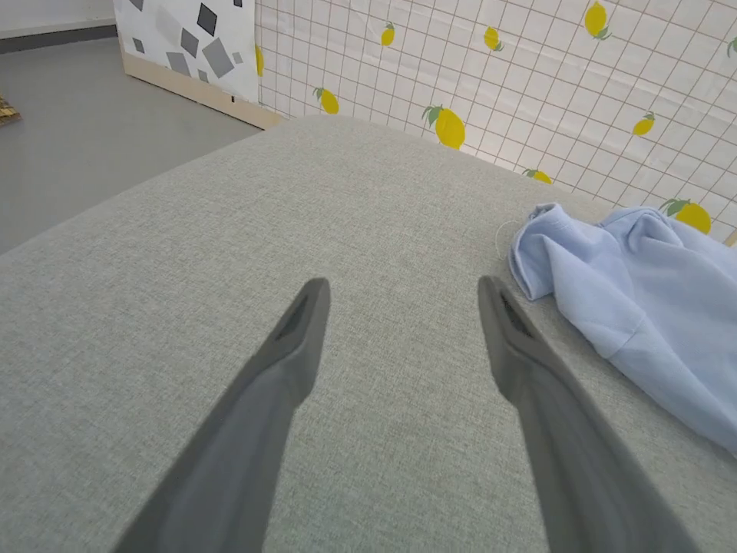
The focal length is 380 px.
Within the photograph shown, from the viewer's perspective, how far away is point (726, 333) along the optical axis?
0.200 meters

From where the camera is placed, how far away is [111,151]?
0.949 m

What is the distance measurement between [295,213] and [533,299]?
0.587ft

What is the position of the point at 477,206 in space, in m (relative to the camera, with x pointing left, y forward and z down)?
(-0.095, 0.320, -0.062)

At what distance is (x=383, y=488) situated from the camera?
0.158 meters

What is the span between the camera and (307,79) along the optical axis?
97.6 cm

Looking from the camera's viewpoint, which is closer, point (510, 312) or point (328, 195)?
point (510, 312)

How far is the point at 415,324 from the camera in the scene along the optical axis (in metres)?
0.216

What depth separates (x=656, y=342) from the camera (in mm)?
195

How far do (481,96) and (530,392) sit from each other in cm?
89.2

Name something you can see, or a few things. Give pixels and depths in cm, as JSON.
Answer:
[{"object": "garment", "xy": [705, 322], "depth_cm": 20.9}, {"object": "lemon-patterned wall", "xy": [550, 69], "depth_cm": 73.1}, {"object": "floor", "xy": [14, 169], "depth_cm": 85.0}]

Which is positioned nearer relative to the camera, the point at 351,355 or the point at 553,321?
the point at 351,355

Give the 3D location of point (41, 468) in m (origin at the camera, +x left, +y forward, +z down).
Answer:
(0.129, 0.150, 0.076)

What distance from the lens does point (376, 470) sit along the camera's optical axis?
16.2 centimetres

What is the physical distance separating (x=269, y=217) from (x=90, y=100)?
48.89 inches

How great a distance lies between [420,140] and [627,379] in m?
0.328

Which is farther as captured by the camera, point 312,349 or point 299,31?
point 299,31

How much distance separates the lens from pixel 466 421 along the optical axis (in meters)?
0.181
